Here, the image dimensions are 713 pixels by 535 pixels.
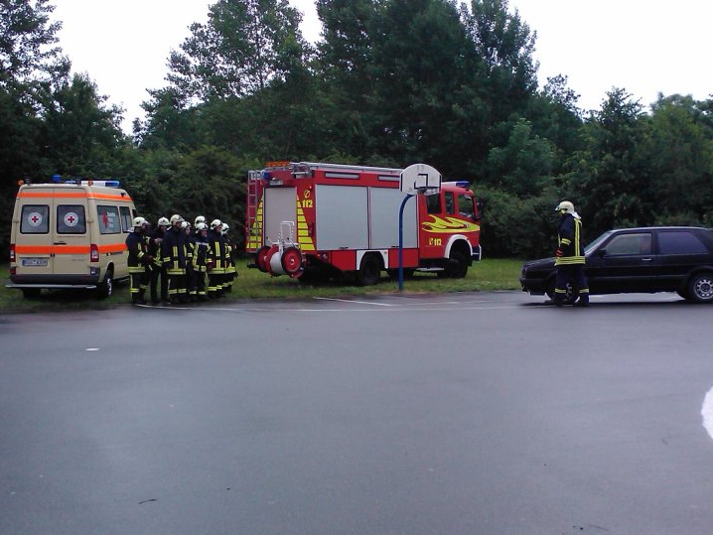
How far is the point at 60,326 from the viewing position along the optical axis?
1568cm

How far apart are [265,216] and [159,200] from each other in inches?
444

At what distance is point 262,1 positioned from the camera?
58.1m

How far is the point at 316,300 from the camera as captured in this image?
68.3 feet

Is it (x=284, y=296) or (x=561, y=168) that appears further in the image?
(x=561, y=168)

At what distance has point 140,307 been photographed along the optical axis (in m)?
19.4

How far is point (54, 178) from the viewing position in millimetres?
20247

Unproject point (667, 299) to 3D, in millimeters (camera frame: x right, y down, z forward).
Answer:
(6581, 672, 20184)

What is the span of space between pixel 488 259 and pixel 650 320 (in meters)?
24.7

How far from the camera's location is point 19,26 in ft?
119

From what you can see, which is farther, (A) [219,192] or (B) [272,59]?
(B) [272,59]

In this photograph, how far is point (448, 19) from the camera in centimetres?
5443

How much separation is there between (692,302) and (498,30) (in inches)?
1634

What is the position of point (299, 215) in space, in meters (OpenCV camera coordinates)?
(-1.36, -1.22, 22.52)

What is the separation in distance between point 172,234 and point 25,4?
2120 centimetres

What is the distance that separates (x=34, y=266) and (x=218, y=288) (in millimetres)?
3991

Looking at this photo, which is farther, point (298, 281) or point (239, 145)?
point (239, 145)

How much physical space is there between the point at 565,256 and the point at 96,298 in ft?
32.9

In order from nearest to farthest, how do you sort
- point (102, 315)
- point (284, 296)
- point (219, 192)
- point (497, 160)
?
point (102, 315)
point (284, 296)
point (219, 192)
point (497, 160)

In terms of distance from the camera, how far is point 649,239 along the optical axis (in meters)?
19.1

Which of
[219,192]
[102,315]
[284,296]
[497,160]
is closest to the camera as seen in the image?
[102,315]

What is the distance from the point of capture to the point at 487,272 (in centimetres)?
3023

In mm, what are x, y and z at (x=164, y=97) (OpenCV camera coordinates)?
(-12258, -10830, 60460)
